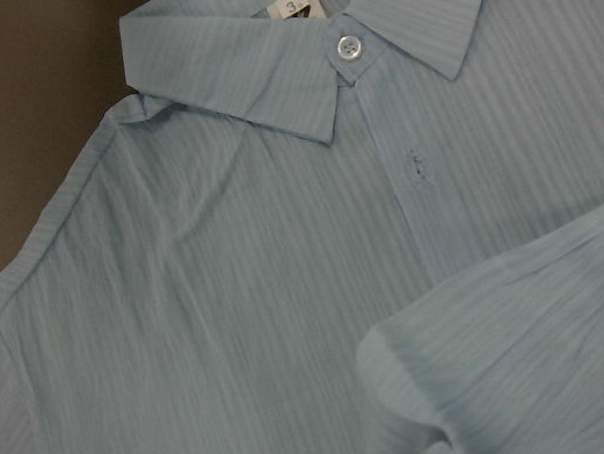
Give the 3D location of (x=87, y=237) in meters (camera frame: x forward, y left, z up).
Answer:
(0.303, 0.118, -0.006)

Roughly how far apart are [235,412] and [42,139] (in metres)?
0.19

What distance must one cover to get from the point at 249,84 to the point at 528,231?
0.15 metres

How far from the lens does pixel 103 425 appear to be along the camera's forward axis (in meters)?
0.29

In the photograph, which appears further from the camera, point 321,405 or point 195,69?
point 195,69

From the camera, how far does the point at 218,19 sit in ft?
0.95

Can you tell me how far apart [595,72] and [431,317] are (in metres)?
0.13

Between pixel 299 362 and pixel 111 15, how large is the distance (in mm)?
220

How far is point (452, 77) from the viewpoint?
9.69 inches

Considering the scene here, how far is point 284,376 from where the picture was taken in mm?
257

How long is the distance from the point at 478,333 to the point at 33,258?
9.69 inches

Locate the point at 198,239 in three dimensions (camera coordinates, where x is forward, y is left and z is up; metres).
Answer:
(0.280, 0.053, -0.007)

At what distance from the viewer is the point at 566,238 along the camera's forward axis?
22.3 centimetres

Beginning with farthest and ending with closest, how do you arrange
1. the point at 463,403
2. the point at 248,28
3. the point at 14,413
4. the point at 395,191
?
the point at 14,413, the point at 248,28, the point at 395,191, the point at 463,403

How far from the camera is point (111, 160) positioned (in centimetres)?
30.2

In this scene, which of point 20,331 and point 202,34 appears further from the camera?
point 20,331

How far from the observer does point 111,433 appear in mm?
285

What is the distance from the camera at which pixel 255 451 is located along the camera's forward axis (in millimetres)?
258

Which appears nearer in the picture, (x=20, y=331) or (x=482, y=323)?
(x=482, y=323)

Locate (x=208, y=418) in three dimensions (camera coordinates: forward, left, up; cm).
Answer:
(26.8, 4.7, -9.6)

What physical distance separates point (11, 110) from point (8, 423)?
18.1cm

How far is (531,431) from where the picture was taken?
21.8cm

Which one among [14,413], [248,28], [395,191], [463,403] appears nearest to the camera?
[463,403]
